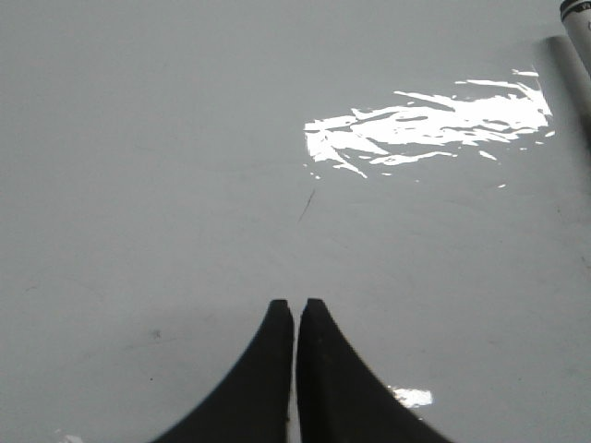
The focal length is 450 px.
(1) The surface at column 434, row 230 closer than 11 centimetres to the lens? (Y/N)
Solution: N
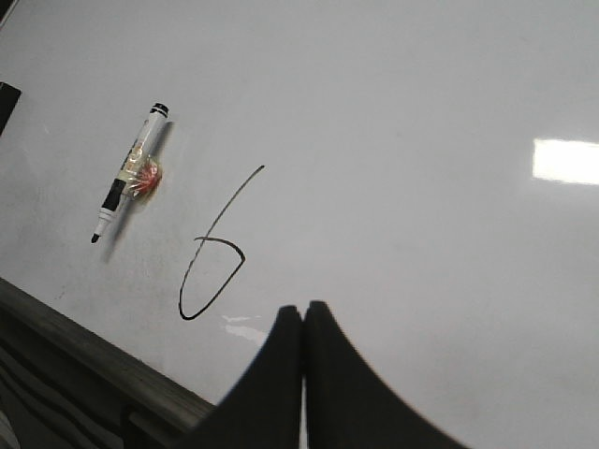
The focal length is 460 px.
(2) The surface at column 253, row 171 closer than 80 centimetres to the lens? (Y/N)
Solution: Y
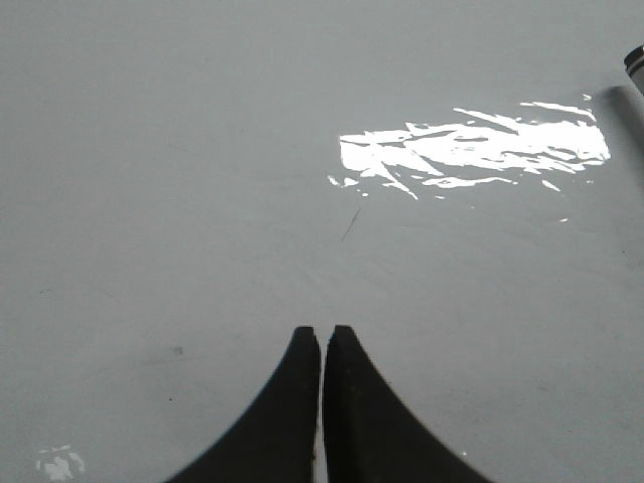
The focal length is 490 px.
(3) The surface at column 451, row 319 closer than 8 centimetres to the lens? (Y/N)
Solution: N
